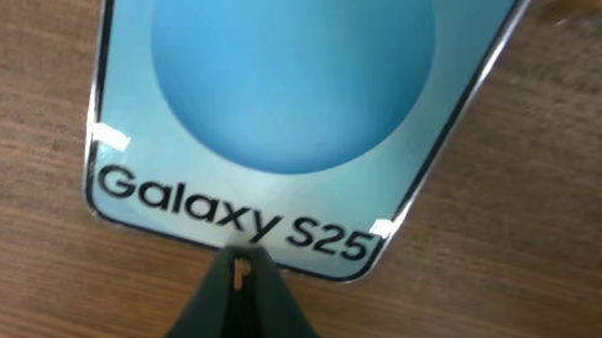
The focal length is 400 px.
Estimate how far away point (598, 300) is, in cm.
10.1
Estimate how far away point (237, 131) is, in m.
0.079
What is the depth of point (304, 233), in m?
0.090
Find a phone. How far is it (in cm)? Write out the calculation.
Location: (308, 24)
Edges: (98, 51), (473, 95)
Apparent size = √((473 - 98)² + (95 - 51)²) = 378 px
True size ≈ 7.2 cm
Depth = focal length · true size / apparent size = 400 · 7.2 / 378 = 7.6 cm
